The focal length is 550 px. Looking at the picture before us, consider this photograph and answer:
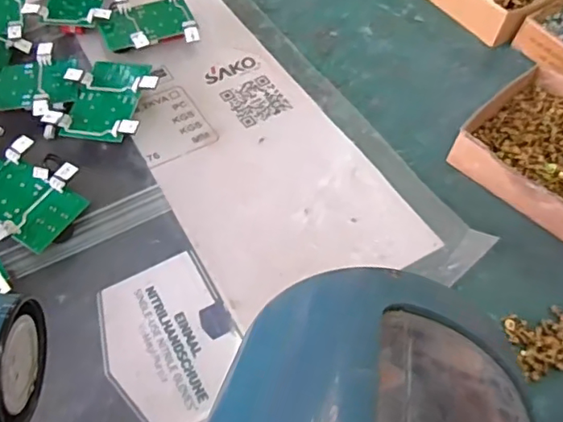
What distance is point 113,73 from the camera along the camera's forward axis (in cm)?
62.0

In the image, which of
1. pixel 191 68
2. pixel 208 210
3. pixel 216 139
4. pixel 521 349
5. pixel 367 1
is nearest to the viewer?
pixel 521 349

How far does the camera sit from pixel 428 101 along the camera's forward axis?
0.662 meters

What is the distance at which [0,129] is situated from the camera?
57.2 centimetres

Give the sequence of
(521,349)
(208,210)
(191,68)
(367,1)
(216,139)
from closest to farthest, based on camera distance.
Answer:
1. (521,349)
2. (208,210)
3. (216,139)
4. (191,68)
5. (367,1)

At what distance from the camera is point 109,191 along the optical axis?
560mm

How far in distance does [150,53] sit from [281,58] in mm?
163

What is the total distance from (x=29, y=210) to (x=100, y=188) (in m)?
0.078

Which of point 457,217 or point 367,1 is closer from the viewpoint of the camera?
point 457,217

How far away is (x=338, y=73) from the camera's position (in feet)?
2.234

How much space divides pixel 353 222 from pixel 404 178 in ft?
0.270

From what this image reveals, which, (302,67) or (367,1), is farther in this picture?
(367,1)

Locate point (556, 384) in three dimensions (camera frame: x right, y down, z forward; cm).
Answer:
(22.5, 14.6, 47.8)

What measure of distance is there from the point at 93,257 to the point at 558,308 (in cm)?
43.4

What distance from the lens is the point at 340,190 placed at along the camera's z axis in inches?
22.74

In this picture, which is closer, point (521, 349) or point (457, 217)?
point (521, 349)

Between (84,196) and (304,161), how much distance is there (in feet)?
0.772

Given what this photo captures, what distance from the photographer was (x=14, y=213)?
507 millimetres

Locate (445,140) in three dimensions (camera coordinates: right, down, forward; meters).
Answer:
(0.173, -0.075, 0.625)

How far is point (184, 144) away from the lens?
60.0cm

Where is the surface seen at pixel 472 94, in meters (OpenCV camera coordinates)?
(0.213, -0.131, 0.664)

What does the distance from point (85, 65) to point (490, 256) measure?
1.652ft

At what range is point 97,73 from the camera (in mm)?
615
